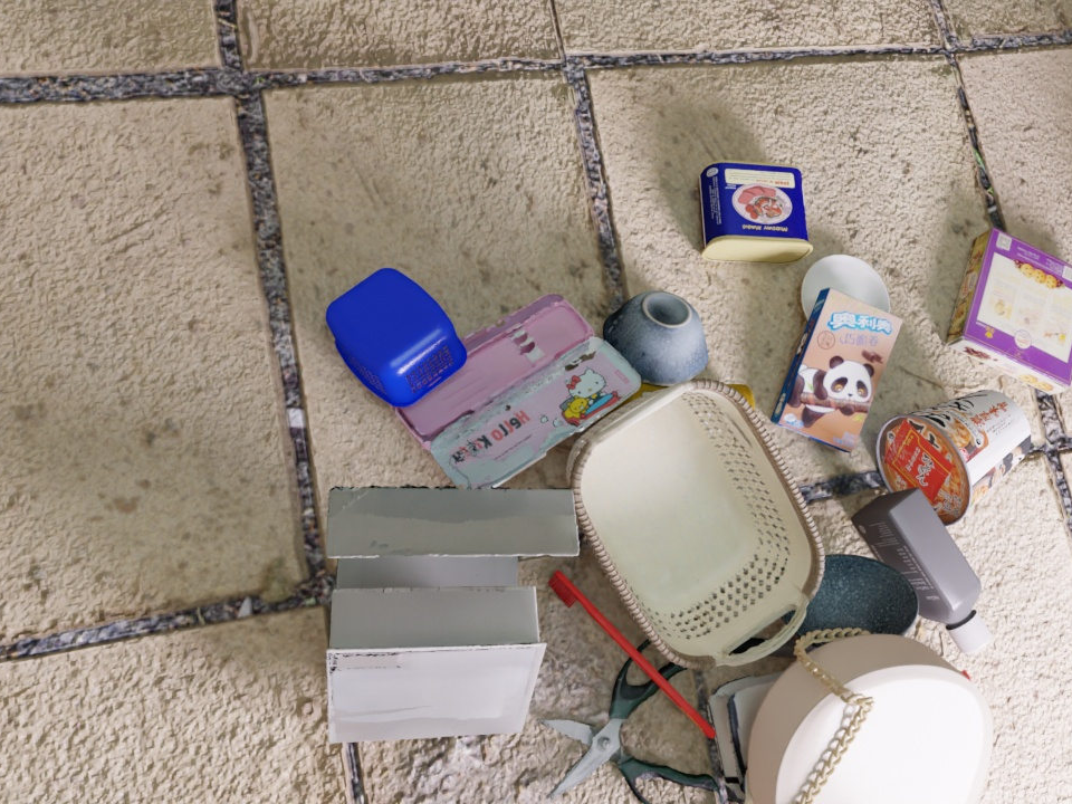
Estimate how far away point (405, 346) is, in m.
0.903
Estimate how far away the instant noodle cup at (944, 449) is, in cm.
106.5
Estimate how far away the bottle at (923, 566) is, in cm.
103.7
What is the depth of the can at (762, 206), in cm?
108.5
